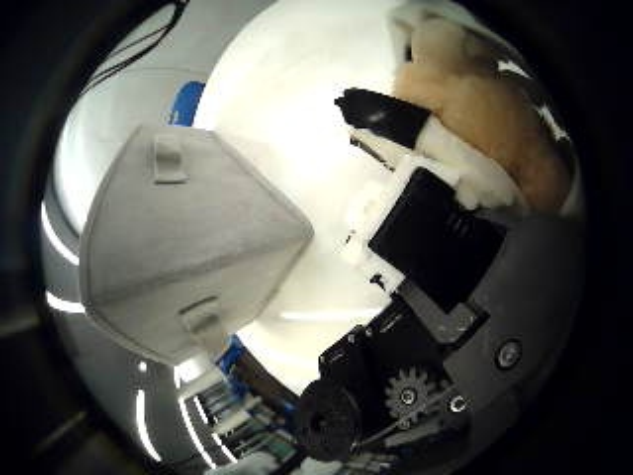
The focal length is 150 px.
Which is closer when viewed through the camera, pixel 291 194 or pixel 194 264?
pixel 194 264

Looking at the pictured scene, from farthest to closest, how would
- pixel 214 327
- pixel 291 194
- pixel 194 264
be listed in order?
pixel 291 194
pixel 214 327
pixel 194 264

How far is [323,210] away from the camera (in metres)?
0.12

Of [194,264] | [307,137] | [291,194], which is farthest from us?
[291,194]

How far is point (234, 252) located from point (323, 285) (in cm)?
9.1

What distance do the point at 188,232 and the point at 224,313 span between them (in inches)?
3.30

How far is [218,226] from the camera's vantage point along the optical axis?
79 millimetres

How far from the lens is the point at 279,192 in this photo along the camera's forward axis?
14.6 cm

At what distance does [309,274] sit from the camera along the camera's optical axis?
144 millimetres

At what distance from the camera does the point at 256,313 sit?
19.6cm

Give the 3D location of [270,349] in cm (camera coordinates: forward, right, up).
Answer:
(24.2, -8.8, -22.8)

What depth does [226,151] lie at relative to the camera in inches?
6.73

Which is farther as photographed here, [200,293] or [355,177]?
[355,177]

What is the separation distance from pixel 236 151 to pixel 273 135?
82mm

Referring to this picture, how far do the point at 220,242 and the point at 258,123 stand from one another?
0.529 ft

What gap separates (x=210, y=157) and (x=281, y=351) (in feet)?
1.02

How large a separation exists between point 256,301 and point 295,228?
0.328 ft

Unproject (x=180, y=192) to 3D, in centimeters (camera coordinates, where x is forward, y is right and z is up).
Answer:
(7.8, -9.2, 2.8)

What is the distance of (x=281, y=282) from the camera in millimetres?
167

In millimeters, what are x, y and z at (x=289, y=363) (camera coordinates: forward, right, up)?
(214, -45, -234)

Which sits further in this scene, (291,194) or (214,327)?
(291,194)

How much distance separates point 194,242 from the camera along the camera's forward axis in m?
0.06

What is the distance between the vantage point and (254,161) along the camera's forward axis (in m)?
0.16
